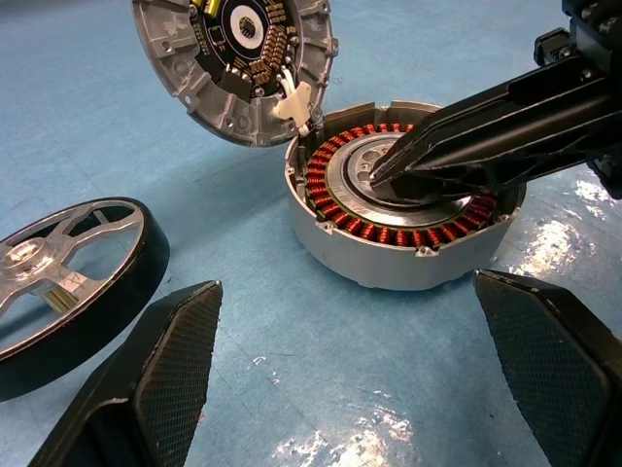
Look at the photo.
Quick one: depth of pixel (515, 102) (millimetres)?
120

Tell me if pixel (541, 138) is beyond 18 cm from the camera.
no

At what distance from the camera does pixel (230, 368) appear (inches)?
5.3

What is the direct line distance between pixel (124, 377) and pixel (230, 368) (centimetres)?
7.5

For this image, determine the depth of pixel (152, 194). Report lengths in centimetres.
18.8

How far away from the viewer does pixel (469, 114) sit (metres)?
0.126

